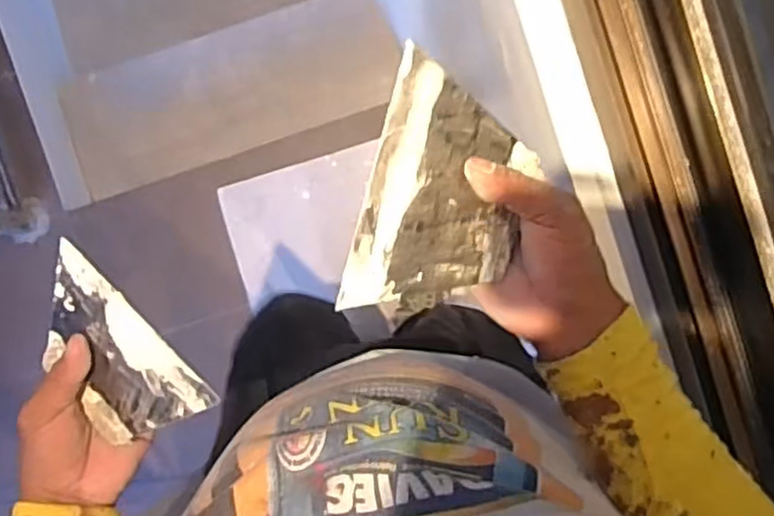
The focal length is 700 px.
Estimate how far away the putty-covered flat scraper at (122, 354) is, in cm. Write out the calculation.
Opposite edges: (58, 239), (216, 405)
Real size ≈ 15.6 cm
Size in the image = √((216 - 58)² + (405 - 239)²) = 229 px
Distance = focal length × real size / size in the image = 700 × 15.6 / 229 = 47.7 cm
